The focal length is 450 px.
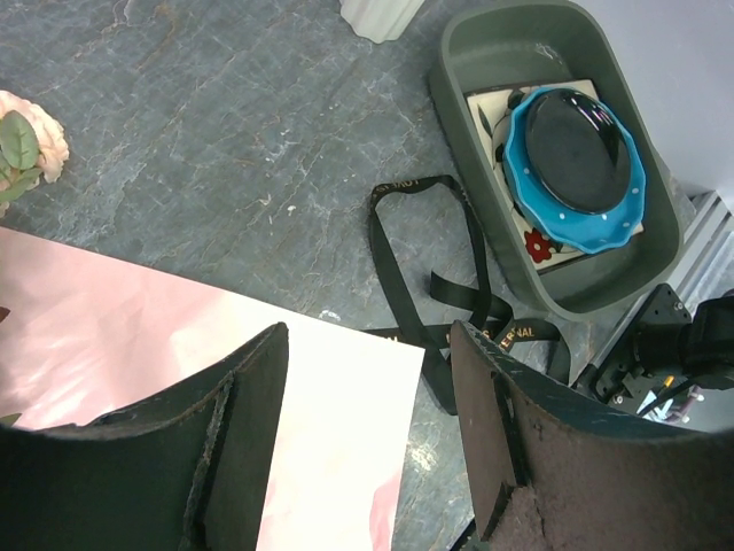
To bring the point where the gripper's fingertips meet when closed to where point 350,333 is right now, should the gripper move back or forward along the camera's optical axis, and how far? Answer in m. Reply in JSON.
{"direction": "forward", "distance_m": 0.276}

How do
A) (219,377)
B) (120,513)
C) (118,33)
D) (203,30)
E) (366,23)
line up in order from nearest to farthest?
(120,513) < (219,377) < (118,33) < (203,30) < (366,23)

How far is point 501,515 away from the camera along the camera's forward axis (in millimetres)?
91

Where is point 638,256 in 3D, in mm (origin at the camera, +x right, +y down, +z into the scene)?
(335, -26, 563)

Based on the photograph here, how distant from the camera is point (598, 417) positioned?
75 millimetres

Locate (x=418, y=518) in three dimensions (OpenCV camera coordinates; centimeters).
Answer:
(4.2, 22.9, 42.4)

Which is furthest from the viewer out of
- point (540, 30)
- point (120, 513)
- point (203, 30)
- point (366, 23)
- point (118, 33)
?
point (540, 30)

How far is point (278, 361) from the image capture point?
13.4cm

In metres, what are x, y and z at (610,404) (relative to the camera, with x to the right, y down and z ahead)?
(0.278, 0.149, 0.523)

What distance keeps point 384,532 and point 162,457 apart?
0.41 m

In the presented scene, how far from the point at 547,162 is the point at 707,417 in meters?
0.42

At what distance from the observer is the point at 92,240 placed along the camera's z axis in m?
0.36

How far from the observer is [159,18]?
15.97 inches

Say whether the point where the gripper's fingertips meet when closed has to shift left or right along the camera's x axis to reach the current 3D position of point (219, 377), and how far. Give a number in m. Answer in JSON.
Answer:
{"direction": "left", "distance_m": 0.032}

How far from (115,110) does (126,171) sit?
5.5cm

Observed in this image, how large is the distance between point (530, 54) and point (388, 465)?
519 millimetres

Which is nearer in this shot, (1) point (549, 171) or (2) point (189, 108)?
(2) point (189, 108)

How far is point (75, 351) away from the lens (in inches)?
13.38

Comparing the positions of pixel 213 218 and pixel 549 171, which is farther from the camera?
pixel 549 171

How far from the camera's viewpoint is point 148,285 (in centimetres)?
36.4

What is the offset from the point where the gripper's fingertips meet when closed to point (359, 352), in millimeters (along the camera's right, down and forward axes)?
(-12, 53, 276)

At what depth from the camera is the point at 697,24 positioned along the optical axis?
1.849 feet

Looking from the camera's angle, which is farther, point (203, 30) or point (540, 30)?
point (540, 30)

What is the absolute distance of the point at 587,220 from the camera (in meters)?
0.51

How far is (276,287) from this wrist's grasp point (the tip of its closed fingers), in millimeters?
273

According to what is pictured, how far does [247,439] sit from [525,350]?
1.474 feet

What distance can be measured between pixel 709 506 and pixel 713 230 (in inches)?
31.34
